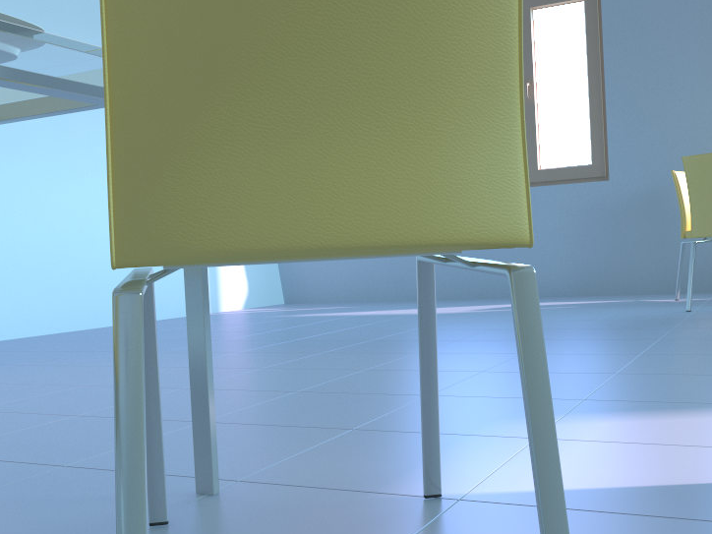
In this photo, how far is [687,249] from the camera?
5.21 meters

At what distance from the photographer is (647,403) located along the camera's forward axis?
5.81 feet

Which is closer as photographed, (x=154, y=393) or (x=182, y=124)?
(x=182, y=124)

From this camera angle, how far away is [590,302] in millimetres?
4904

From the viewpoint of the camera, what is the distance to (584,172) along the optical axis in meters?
5.51

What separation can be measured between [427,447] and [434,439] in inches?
0.6

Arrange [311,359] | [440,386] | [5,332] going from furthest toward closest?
[5,332]
[311,359]
[440,386]

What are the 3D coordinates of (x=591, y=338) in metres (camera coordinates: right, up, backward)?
(0.82, -0.25, -3.03)

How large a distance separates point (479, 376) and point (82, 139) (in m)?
3.35

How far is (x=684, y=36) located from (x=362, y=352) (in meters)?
3.36

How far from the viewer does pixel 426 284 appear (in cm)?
114

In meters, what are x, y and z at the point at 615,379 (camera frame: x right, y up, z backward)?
(0.63, -0.27, -2.11)

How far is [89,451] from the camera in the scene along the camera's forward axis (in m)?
1.58

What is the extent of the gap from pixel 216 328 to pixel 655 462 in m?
3.27

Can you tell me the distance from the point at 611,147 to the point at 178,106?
16.5 feet

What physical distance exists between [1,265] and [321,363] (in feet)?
7.65

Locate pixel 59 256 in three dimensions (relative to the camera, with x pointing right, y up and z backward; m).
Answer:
(-1.59, 0.06, -4.66)

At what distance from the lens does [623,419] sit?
5.34 ft

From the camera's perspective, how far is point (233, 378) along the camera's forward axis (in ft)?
8.15

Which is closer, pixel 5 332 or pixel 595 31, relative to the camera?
pixel 5 332

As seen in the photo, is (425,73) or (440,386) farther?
(440,386)

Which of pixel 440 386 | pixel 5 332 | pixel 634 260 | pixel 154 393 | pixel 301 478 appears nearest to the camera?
pixel 154 393

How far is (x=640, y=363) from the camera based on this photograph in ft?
7.74
